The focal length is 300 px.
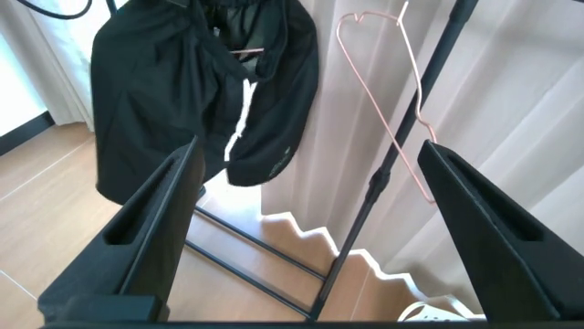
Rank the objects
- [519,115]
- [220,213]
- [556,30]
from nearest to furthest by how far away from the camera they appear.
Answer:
1. [556,30]
2. [519,115]
3. [220,213]

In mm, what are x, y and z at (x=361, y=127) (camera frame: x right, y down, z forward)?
(220, -121, 891)

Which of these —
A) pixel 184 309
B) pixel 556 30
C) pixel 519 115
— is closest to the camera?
pixel 556 30

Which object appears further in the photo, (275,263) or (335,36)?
(275,263)

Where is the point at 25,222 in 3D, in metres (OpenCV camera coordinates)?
(-1.193, 0.248, 1.305)

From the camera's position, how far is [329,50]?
2.526ft

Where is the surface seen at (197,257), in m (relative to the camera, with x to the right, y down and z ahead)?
(-0.406, 0.397, 1.292)

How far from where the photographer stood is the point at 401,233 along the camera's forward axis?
1082 millimetres

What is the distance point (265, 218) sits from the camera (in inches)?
56.81

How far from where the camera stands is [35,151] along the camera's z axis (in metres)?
1.574

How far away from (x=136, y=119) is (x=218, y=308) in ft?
3.013

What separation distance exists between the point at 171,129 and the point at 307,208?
2.802ft

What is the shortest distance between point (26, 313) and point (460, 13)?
61.27 inches

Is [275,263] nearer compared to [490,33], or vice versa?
[490,33]

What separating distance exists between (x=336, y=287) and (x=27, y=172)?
163.5 centimetres

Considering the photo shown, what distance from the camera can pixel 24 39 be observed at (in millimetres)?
1296

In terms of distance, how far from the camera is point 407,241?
1.081 meters

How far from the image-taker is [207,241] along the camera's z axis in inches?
52.89

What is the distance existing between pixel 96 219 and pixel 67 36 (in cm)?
83.5

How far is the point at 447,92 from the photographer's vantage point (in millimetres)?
664

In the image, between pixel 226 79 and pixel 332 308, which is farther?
pixel 332 308

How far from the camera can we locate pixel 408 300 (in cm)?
125.6

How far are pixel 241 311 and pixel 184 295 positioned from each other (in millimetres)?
239
